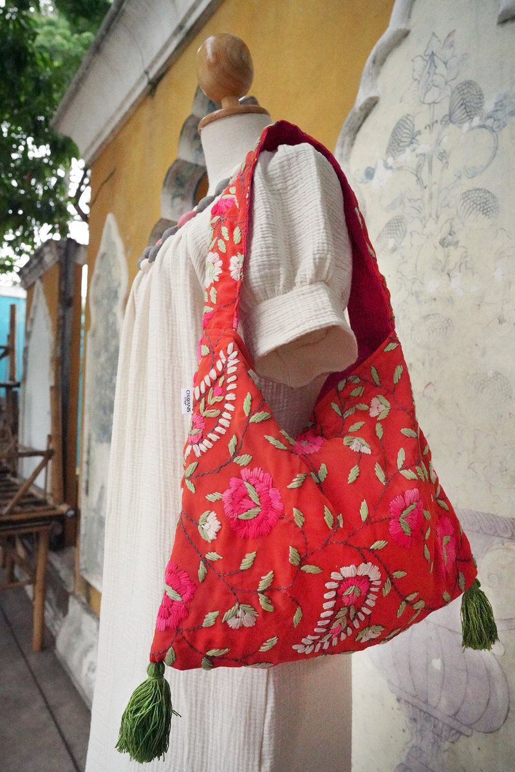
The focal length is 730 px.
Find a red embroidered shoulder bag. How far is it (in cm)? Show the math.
Location: (302, 496)
Edge pixels: (279, 663), (329, 154)
Span in the image = √((329 − 279)² + (663 − 154)²) = 511 px
Physical span ≈ 52.6 cm
Depth = focal length × physical span ÷ span in the image = 730 × 52.6 ÷ 511 = 75.1 cm
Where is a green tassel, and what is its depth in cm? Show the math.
Location: (147, 718)
Edge pixels: (140, 763), (159, 662)
Span in the image = √((159 − 140)² + (763 − 662)²) = 103 px
Physical span ≈ 9.9 cm
Depth = focal length × physical span ÷ span in the image = 730 × 9.9 ÷ 103 = 70.2 cm
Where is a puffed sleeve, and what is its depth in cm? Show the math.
Location: (298, 268)
Edge pixels: (295, 146), (298, 384)
Span in the image = √((298 − 295)² + (384 − 146)²) = 238 px
Physical span ≈ 27.0 cm
Depth = focal length × physical span ÷ span in the image = 730 × 27.0 ÷ 238 = 82.8 cm
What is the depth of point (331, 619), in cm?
73.5
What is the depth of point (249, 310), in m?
0.829
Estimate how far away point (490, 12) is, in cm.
113.4
